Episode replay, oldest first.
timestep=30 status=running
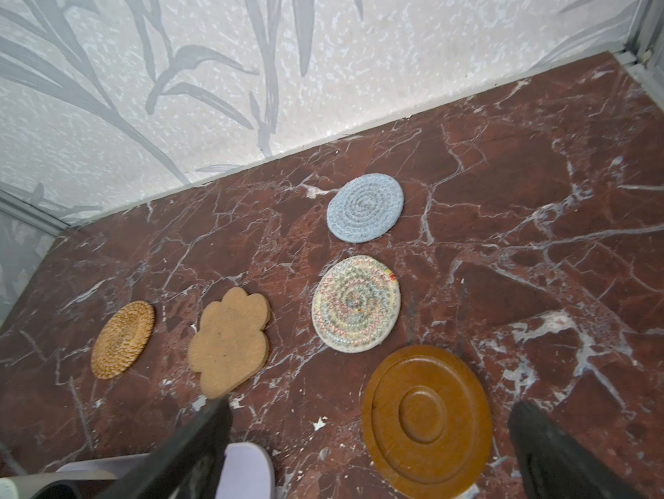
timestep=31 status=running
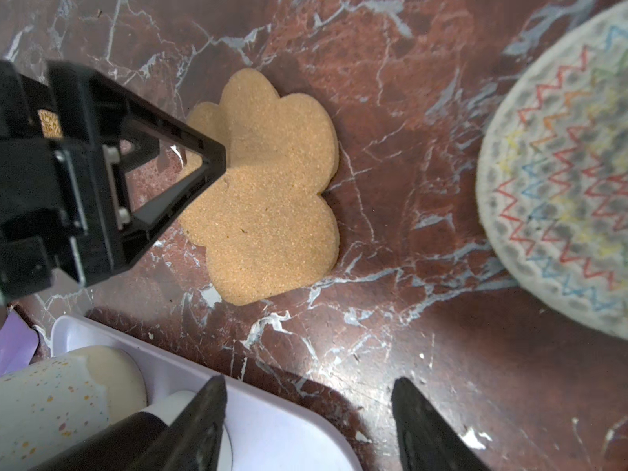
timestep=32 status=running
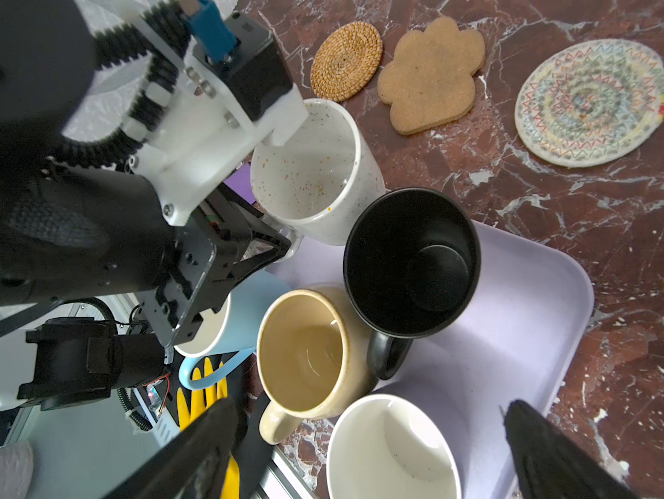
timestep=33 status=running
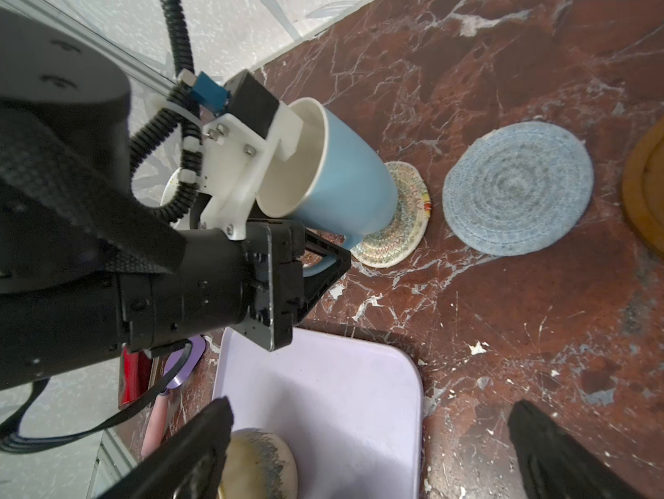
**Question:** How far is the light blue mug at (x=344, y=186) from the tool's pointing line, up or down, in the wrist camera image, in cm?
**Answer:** 3.7 centimeters up in the tool frame.

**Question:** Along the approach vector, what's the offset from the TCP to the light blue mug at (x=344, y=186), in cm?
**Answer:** Something like 13.2 centimeters.

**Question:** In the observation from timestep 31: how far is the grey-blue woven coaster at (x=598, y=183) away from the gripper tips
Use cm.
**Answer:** Estimated at 12.2 centimeters.

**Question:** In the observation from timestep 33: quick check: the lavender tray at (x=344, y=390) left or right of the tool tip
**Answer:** Left, that's it.

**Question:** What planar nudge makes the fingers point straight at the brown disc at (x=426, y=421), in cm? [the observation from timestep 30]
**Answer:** Slide 5.5 centimeters to the right and 14.6 centimeters down.

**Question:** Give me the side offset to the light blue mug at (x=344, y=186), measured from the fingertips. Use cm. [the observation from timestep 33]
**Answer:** 1.2 centimeters to the left to line up with the light blue mug at (x=344, y=186).

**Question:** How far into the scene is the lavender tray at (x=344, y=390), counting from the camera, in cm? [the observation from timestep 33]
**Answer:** Approximately 28.5 centimeters.

